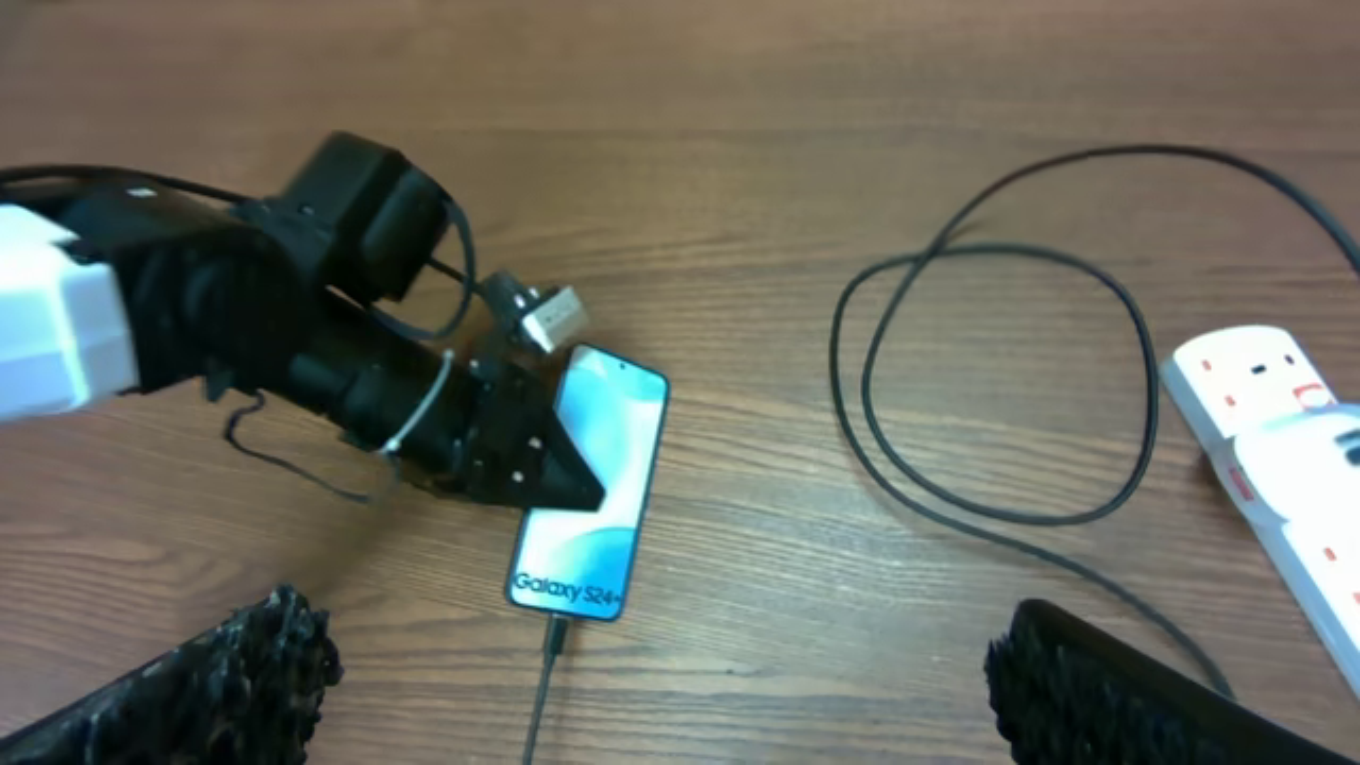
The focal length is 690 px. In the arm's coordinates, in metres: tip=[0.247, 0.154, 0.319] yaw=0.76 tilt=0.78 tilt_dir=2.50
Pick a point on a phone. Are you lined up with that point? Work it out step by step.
Phone: pixel (621, 436)
Where the gripper would land, going straight down: (770, 624)
Offset right in the image ≈ -0.089 m
Offset up in the image ≈ 0.112 m
Image right, in the arm's axes = (cos(yaw), sin(yaw)) = (cos(0.76), sin(0.76)) = (0.725, 0.689)
Image up, in the arm's axes = (-sin(yaw), cos(yaw)) = (-0.689, 0.725)
Move = offset right × image right + offset up × image up = -0.089 × (0.725, 0.689) + 0.112 × (-0.689, 0.725) = (-0.142, 0.020) m
New position = tip + move = (0.247, 0.154) + (-0.142, 0.020) = (0.105, 0.174) m
Length of the move = √((-0.142)² + 0.020²) = 0.143 m
Lined up (within 0.02 m)? 0.143 ≥ 0.02, so no
